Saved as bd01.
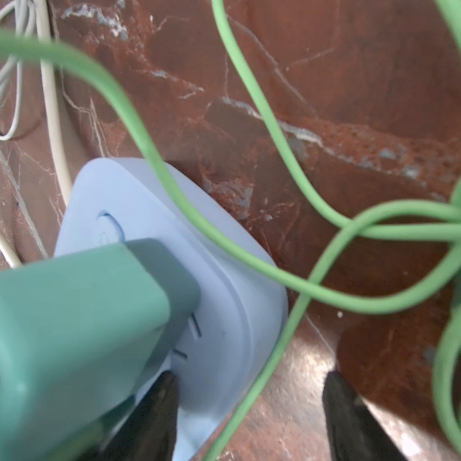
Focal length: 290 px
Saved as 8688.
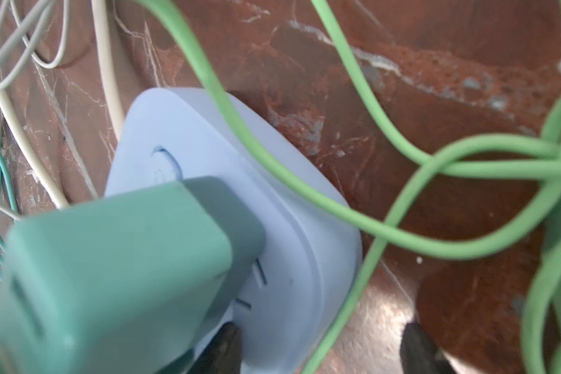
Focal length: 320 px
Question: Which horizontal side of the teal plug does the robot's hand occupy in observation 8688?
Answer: right

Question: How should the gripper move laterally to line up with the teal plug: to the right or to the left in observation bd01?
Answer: left

